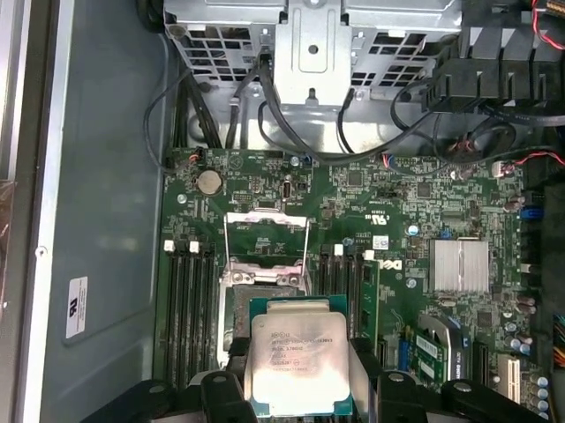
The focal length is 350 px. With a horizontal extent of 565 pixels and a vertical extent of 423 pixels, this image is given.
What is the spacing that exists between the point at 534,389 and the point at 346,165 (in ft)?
0.772

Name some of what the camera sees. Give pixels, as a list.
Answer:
- cpu cover [267,218]

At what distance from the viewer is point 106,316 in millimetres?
215

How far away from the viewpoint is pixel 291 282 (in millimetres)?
284

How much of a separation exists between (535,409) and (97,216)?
0.354 meters

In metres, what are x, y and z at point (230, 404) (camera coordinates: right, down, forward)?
(-0.014, 0.052, 0.095)

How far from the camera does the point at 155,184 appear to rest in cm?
28.8

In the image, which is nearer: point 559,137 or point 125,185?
point 125,185

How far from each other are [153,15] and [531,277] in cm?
35.3

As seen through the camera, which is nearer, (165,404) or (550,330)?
(165,404)

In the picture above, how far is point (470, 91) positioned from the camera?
0.224 m

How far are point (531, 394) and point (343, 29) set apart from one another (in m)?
0.313

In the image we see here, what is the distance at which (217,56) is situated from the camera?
0.880 ft

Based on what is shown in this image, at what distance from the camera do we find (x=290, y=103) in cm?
21.8

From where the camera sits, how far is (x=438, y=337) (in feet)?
0.779

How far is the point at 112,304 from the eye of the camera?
222 mm

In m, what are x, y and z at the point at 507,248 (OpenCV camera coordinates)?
(0.189, 0.027, 0.290)

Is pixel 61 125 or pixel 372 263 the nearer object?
pixel 61 125
